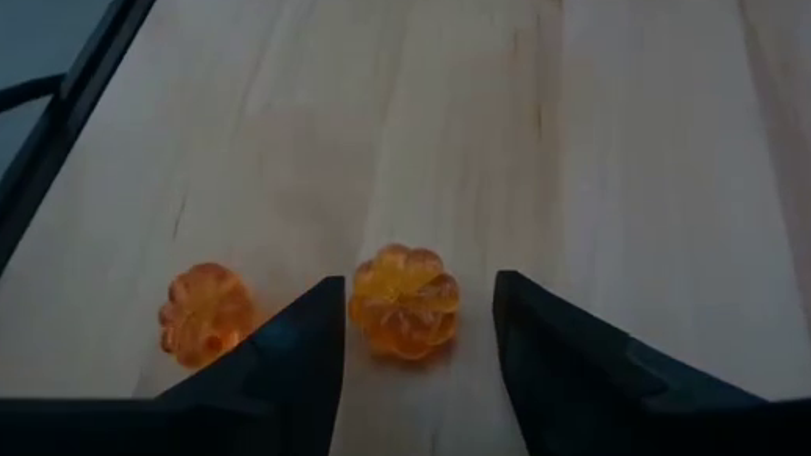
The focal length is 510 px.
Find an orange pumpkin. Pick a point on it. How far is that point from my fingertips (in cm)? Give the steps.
Where the fingertips would meet: pixel (420, 298), depth ≈ 10.9 cm
Orange pumpkin: pixel (404, 300), depth ≈ 10.2 cm
Ahead = object depth - fingertip depth = 10.2 - 10.9 = -0.7 cm
Right of the fingertips ≈ -0.4 cm
Down from the fingertips ≈ -0.1 cm
Straight-line distance = sqrt(ahead^2 + right^2 + down^2) = sqrt((-0.7)^2 + (-0.4)^2 + (-0.1)^2) = 0.8 cm
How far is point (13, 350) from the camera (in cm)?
12.4
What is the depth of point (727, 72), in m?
0.119
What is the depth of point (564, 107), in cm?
12.4
